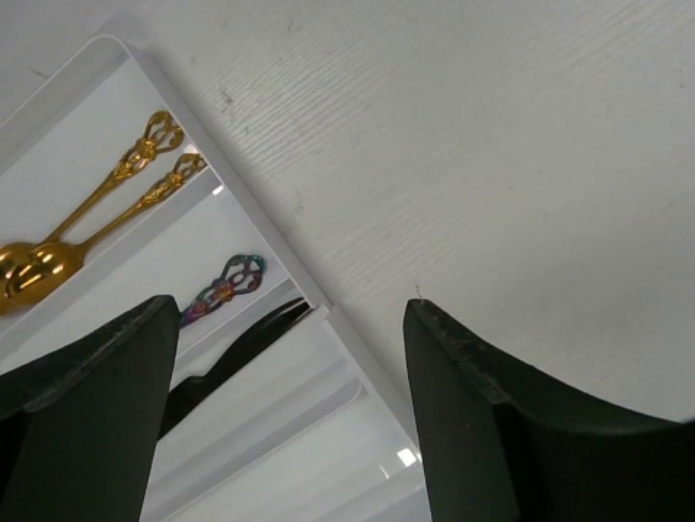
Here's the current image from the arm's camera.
[request] distance from camera to the surface at (x=136, y=270)?
[reply] 37.4 centimeters
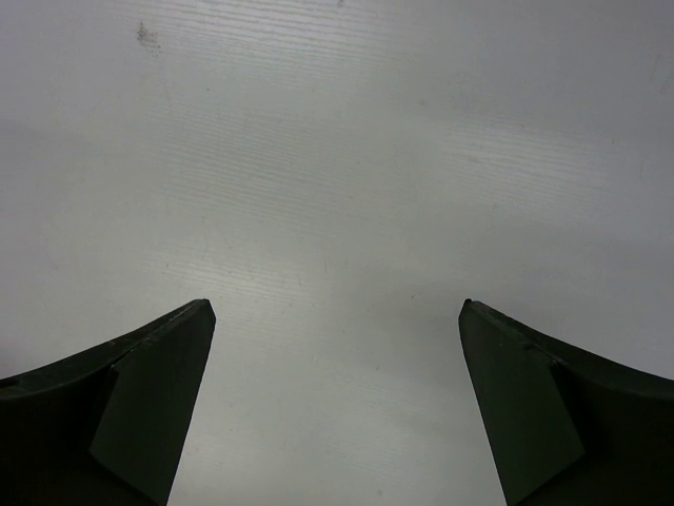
[request] distance from camera to the surface at (x=72, y=309)?
[reply] 36.6 centimeters
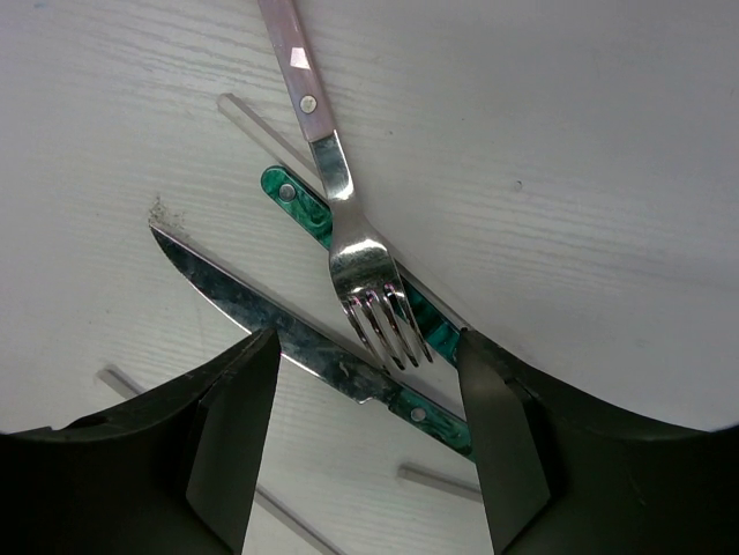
[request] distance from camera to the surface at (x=280, y=383)?
[reply] 19.4 centimeters
